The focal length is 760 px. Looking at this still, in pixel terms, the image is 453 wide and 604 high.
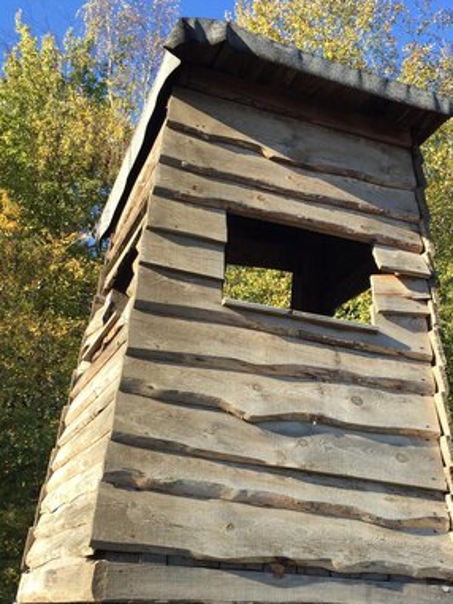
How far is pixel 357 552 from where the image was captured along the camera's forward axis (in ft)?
14.6

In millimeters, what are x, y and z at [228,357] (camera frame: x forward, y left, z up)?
(4697, -16, -343)

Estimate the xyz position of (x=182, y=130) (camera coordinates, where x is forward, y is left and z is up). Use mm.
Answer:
(5272, 294, 1163)

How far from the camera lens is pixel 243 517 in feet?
14.0

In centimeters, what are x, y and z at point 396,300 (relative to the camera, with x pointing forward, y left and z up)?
(538, -121, 1)

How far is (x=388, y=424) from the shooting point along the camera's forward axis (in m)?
4.91

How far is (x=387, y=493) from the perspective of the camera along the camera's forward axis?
4.71 metres

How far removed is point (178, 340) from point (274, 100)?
6.87ft

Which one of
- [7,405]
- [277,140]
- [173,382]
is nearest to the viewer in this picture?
[173,382]

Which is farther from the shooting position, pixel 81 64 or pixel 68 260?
pixel 81 64

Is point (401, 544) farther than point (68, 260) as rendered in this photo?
No

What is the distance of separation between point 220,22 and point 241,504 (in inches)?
122

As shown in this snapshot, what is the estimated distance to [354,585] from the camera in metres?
4.39

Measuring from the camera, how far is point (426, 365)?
527 cm

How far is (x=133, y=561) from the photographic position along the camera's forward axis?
3981mm

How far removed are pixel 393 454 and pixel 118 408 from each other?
5.96ft

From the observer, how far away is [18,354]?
12288 millimetres

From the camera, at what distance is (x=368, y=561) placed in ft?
14.6

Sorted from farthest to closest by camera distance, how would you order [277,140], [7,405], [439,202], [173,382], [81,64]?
1. [81,64]
2. [439,202]
3. [7,405]
4. [277,140]
5. [173,382]

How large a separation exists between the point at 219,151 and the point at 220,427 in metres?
1.97

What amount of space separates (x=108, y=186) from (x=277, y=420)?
1569cm

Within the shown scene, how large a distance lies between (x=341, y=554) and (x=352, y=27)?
15512 millimetres
